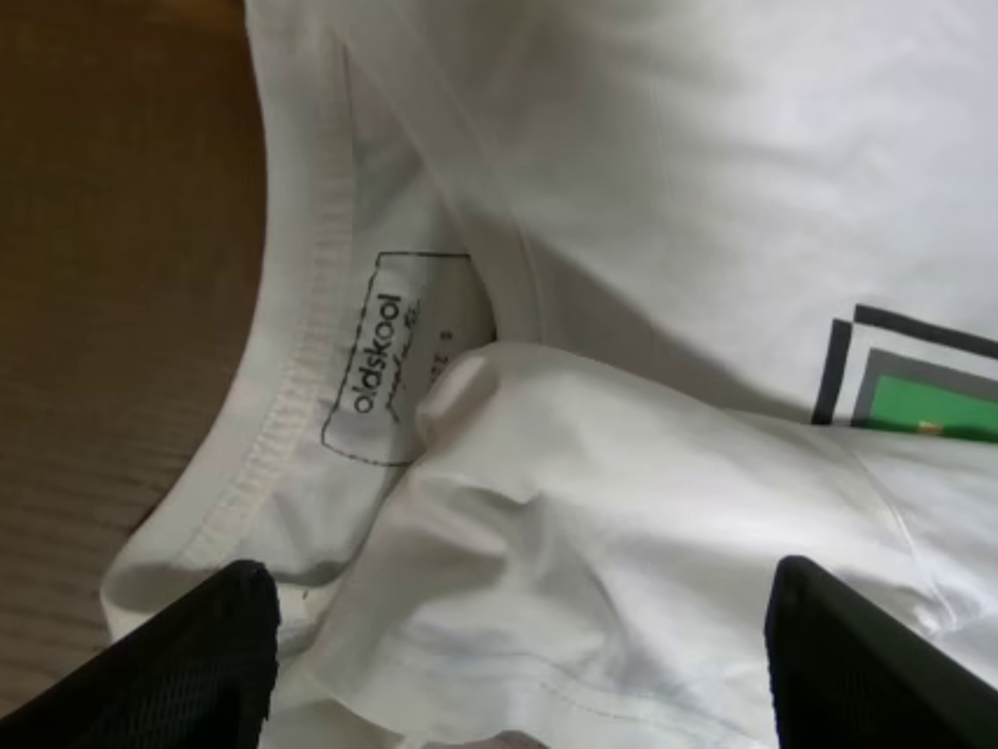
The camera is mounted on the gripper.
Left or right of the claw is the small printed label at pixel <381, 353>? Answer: left
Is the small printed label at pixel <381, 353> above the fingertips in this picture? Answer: yes
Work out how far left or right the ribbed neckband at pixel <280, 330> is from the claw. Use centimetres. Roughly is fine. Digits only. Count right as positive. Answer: -6
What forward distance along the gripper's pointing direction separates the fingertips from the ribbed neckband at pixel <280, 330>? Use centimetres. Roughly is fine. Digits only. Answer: 11
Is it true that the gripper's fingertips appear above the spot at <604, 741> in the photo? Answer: yes
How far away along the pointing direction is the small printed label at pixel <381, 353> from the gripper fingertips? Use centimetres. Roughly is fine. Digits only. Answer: 11
